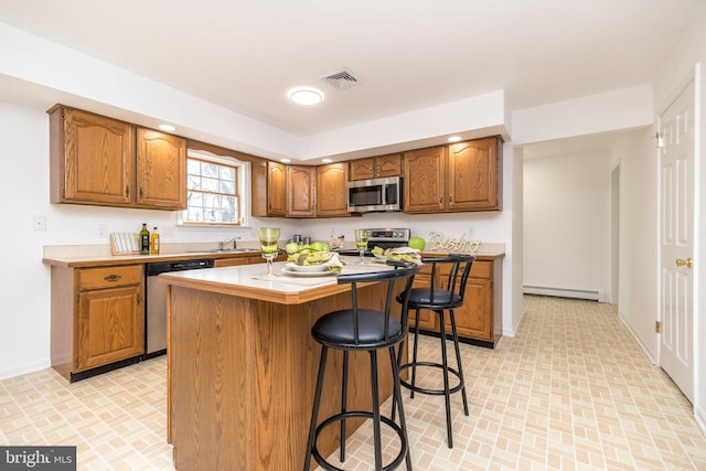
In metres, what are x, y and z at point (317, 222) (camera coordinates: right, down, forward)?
(-0.58, -0.21, 5.11)

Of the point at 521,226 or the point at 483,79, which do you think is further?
the point at 521,226

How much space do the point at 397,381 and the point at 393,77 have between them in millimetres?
2427

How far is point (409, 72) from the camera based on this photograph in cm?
264

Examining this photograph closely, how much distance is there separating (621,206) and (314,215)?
157 inches

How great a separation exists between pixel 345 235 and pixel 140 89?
9.76 ft

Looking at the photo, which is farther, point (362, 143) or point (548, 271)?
point (548, 271)

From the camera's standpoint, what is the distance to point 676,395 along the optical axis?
214 centimetres

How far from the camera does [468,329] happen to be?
3215 mm

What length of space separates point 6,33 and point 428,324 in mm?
4078

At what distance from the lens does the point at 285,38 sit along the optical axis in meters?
2.19

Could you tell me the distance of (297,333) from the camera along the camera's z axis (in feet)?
4.62

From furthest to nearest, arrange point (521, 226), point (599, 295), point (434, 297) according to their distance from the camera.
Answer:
point (599, 295) > point (521, 226) > point (434, 297)

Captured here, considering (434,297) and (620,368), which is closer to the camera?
(434,297)

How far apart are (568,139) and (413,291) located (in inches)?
109

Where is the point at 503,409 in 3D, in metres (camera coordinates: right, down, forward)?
(0.95, 1.10, 2.00)

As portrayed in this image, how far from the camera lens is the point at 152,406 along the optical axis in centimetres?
205

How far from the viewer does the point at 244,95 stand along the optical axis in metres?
3.07

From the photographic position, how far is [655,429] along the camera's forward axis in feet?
5.83

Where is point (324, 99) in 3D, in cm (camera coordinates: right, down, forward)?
(-28, -137, 318)

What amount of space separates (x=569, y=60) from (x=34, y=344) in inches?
193

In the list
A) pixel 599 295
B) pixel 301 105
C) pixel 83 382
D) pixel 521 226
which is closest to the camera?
pixel 83 382

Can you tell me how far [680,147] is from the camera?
2199mm
